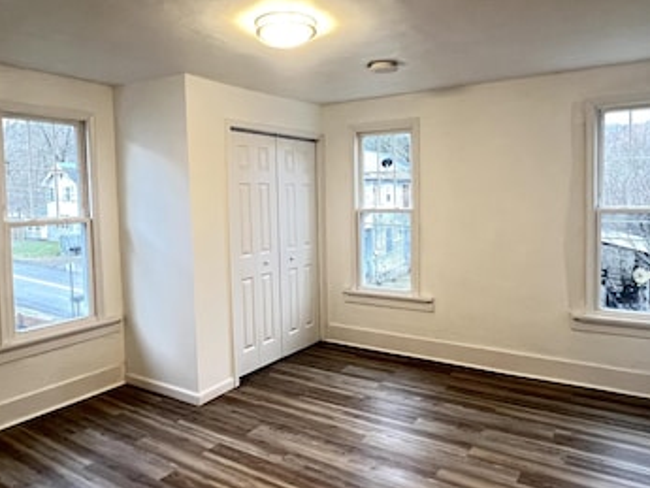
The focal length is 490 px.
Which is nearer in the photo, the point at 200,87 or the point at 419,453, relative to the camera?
the point at 419,453

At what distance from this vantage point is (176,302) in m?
3.73

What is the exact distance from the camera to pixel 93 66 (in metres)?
3.33

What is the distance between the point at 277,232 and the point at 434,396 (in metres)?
1.91

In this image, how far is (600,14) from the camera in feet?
7.79

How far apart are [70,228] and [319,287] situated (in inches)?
90.7

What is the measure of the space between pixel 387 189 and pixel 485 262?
3.74 ft

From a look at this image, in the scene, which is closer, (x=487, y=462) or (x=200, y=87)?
(x=487, y=462)

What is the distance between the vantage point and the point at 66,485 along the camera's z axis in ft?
8.99

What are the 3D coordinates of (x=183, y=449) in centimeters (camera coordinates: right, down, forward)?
(-84, 123, 306)

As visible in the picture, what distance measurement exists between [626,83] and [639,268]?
132cm

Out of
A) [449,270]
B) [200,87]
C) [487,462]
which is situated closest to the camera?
[487,462]

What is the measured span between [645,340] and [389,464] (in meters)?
2.10

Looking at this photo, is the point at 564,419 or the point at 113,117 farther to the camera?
the point at 113,117

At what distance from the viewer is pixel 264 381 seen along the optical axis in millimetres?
4091

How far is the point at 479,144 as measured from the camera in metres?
3.97

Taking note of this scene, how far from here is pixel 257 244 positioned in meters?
4.23

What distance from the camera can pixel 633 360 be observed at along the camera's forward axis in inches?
138

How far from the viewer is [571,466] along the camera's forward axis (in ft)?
8.83

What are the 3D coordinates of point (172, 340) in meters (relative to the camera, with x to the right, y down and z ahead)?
(-1.14, 0.71, 3.79)

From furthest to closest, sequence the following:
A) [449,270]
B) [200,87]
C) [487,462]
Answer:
[449,270]
[200,87]
[487,462]

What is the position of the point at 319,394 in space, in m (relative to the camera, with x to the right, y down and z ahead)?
(-0.03, 1.13, 3.79)

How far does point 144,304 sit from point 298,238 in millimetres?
1487
